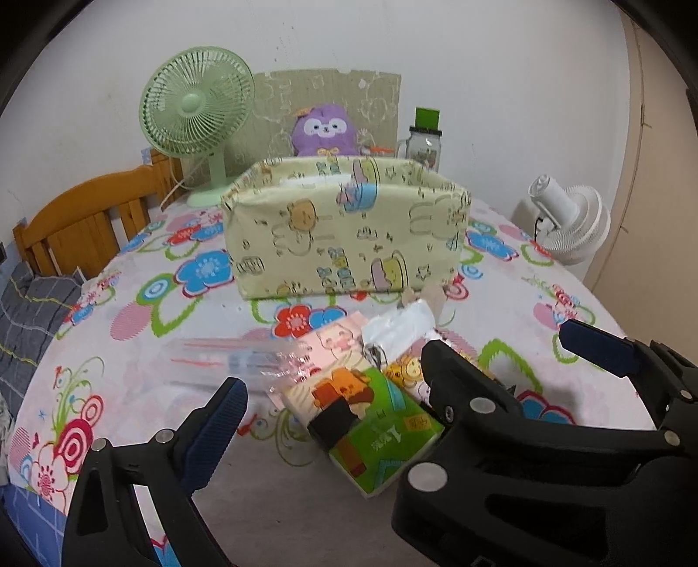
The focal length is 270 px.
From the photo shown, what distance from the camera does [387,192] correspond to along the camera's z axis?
18.0cm

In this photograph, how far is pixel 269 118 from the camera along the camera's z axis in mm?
513

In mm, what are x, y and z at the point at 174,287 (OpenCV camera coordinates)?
(-195, -19, 248)

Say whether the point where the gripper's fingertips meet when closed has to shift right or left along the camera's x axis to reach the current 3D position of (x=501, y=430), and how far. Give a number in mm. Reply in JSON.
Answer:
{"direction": "right", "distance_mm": 34}

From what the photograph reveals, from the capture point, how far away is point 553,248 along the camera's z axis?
2.011ft

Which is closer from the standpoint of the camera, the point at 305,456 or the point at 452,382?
the point at 452,382

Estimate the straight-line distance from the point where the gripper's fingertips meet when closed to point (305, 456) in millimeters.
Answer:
56

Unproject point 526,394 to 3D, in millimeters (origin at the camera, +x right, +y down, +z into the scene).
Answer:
(129, 66, 160)

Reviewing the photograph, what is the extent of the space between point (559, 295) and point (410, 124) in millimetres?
558

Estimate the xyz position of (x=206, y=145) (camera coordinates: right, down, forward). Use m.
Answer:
(-0.259, -0.284, 0.364)

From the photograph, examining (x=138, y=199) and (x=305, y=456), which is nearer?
(x=305, y=456)

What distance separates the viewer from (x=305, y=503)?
0.110 m

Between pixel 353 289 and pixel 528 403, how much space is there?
0.172 meters

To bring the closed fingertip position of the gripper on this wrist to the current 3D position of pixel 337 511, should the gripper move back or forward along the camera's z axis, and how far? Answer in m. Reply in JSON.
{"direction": "back", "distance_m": 0.023}

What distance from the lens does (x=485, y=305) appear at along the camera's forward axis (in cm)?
23.8

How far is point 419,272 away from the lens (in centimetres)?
23.1

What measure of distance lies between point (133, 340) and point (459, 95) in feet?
2.744

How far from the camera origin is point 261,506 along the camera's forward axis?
106mm

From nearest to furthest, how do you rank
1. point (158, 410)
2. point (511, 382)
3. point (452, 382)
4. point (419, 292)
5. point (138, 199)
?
1. point (452, 382)
2. point (158, 410)
3. point (511, 382)
4. point (419, 292)
5. point (138, 199)

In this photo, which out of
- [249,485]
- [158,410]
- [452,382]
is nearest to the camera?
[452,382]

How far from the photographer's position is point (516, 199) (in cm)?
73.1

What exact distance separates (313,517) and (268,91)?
73.5cm

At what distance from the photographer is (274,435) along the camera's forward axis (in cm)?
14.1

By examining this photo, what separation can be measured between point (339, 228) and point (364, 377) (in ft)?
0.358

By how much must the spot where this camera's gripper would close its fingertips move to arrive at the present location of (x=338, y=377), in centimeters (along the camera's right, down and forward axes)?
(-0.7, 0.5, 1.3)

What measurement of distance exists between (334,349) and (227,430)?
0.100 m

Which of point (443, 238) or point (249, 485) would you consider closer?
point (249, 485)
